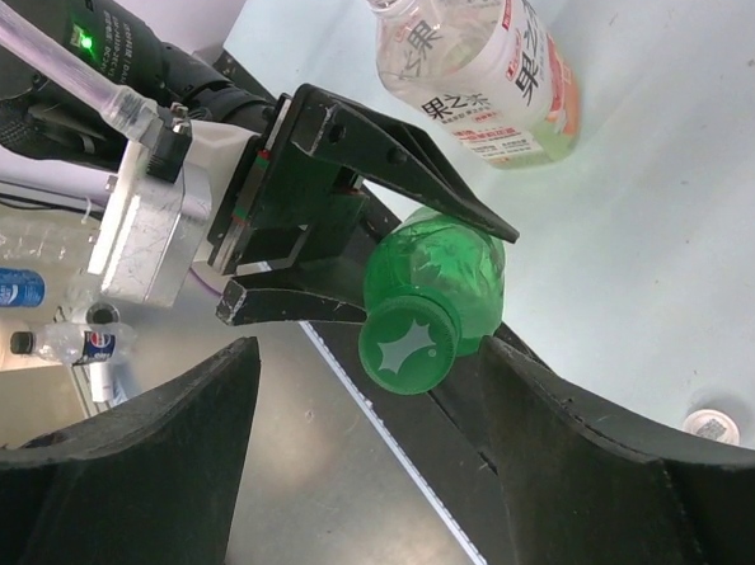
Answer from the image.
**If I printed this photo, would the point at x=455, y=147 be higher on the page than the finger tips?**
yes

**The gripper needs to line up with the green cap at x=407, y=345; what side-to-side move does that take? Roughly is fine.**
right: 0.01 m

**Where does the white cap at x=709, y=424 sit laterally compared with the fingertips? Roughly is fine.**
right: 0.23 m

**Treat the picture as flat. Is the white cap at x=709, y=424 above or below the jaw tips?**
below

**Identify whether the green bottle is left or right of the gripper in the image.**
right

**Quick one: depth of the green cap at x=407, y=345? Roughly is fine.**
0.15 m

